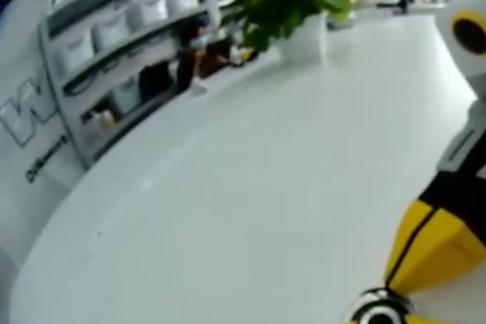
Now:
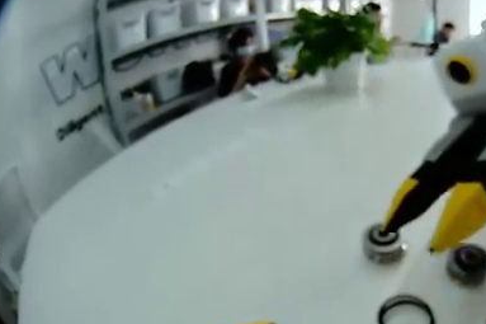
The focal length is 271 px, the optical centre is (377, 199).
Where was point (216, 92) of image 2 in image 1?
[174, 92]
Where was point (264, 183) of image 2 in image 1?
[197, 214]
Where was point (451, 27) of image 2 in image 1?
out of view
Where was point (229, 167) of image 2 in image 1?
[162, 192]
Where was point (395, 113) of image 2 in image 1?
[369, 78]
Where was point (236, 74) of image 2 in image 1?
[191, 69]
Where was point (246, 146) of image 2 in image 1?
[185, 157]
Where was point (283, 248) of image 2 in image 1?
out of view
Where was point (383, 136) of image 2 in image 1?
[358, 111]
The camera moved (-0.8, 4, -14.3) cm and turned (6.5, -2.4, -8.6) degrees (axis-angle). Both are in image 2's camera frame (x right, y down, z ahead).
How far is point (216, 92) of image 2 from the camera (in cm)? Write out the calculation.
Same point in image 1: (174, 92)
Lens distortion: too large to triangulate
Depth ≈ 175.2 cm
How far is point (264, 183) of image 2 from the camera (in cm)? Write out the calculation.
Same point in image 1: (197, 214)
Lens distortion: too large to triangulate
Depth ≈ 38.8 cm
